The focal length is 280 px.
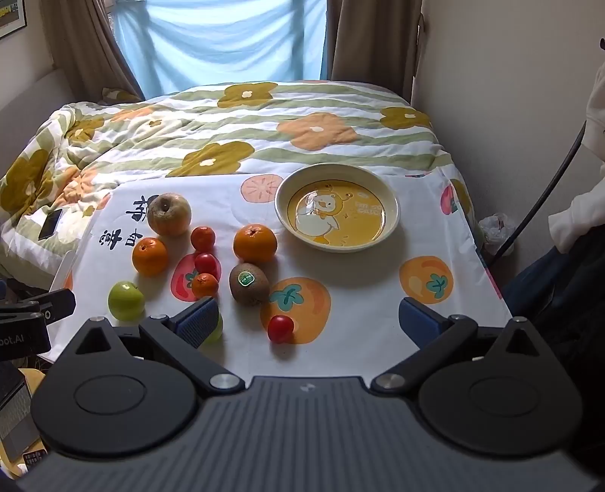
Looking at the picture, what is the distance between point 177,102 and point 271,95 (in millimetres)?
474

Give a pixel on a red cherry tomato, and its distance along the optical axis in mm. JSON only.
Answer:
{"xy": [281, 328], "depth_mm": 316}

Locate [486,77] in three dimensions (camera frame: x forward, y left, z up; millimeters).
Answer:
(772, -676, 585)

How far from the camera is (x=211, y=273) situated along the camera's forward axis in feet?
1.236

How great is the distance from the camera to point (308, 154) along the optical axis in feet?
2.923

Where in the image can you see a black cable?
(548,189)

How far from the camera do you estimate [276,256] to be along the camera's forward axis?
411mm

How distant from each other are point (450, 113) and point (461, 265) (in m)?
1.017

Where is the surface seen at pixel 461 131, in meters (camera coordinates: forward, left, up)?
(1.023, -0.669, 0.440)

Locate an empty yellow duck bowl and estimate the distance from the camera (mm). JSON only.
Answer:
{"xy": [336, 206], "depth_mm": 472}

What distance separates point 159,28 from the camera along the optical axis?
1.167 metres

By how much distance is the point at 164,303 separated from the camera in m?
0.353

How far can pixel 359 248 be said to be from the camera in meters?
0.378

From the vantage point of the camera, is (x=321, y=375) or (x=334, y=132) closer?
(x=321, y=375)

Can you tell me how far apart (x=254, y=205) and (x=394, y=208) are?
0.234 m

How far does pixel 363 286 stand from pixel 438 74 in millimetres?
1238

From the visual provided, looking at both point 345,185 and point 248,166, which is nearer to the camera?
point 345,185

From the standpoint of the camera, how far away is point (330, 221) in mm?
449

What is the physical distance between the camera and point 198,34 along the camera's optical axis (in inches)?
49.29

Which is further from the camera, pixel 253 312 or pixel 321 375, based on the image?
pixel 253 312
